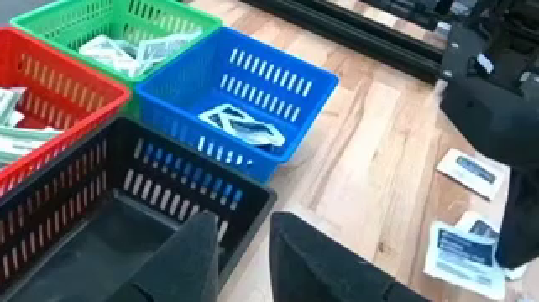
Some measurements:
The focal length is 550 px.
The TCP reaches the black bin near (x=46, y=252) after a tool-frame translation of 9.4 cm to the left, 10.3 cm down and 16.7 cm forward.
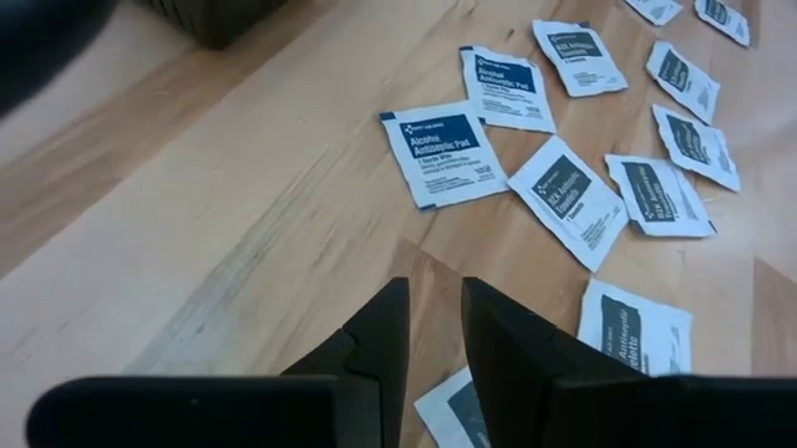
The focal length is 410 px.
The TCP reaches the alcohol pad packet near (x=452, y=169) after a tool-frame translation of 1.3 cm to the right, 1.8 cm up and 8.3 cm forward.
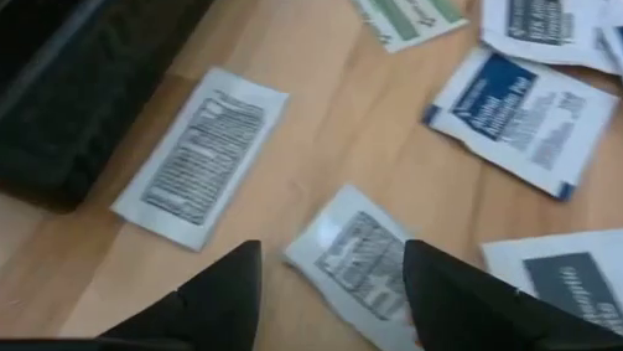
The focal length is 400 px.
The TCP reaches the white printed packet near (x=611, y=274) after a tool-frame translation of 7.7 cm to the right, 0.4 cm down and 0.0 cm back.
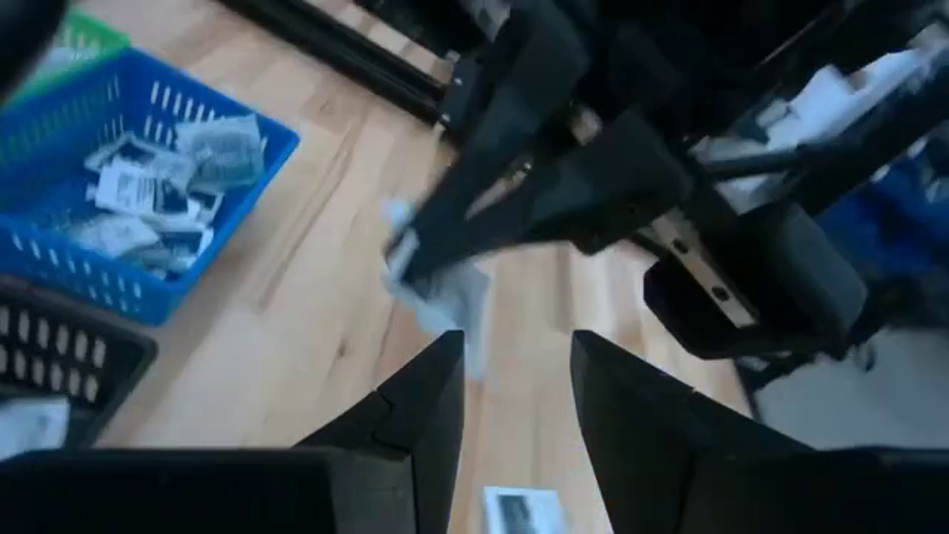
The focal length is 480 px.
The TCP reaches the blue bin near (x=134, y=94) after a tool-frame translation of 22.7 cm to the left, 5.8 cm up and 22.2 cm forward.
